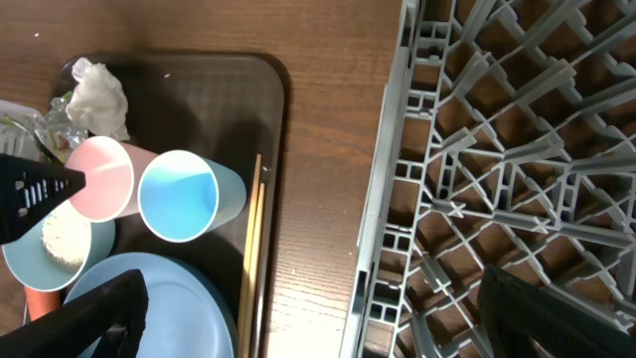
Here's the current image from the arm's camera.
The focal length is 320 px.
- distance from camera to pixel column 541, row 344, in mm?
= 69
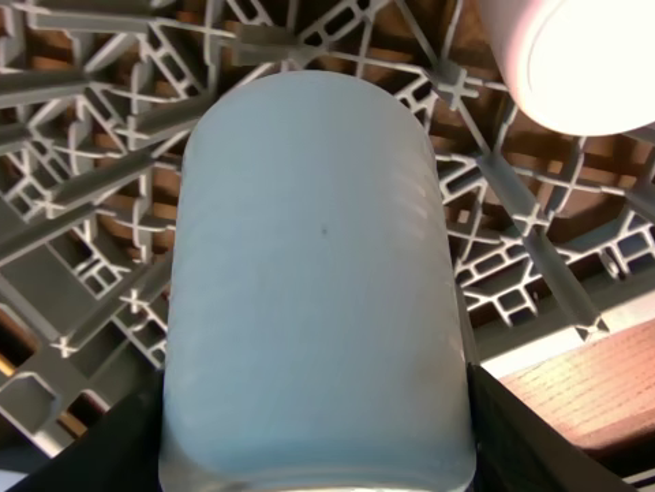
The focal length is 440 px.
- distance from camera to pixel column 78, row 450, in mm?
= 63
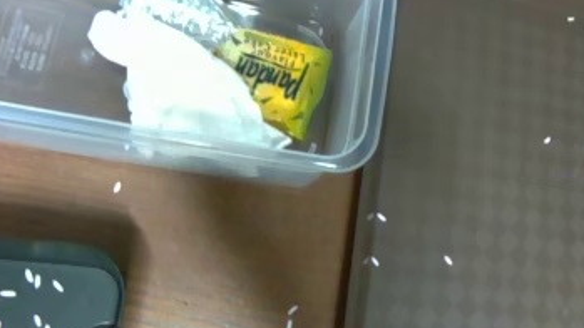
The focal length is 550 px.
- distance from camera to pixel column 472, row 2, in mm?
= 377
